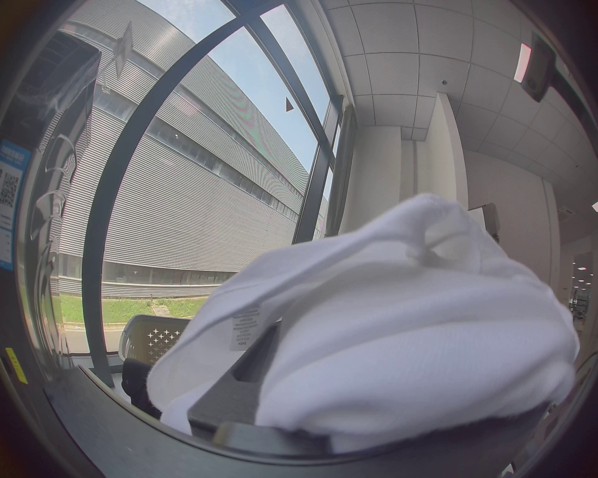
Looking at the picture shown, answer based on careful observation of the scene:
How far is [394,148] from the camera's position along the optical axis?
1915 mm

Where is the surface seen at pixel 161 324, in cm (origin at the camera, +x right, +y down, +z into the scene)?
(-47.6, 29.9, 41.6)

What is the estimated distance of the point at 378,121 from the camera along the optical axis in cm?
203.9

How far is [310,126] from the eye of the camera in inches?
52.91

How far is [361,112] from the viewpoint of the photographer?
6.482 ft

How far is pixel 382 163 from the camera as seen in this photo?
197.2cm

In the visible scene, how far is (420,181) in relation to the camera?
6.052ft

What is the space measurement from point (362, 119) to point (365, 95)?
43.8cm

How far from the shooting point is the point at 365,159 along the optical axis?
208.2 cm

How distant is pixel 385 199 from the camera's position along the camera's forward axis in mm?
1897

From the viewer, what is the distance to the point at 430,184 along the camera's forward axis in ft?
5.858

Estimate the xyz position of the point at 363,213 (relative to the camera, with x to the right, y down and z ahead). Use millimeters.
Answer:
(834, -324, 2001)

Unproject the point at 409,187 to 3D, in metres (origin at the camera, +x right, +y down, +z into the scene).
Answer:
(1.479, -0.682, 1.842)
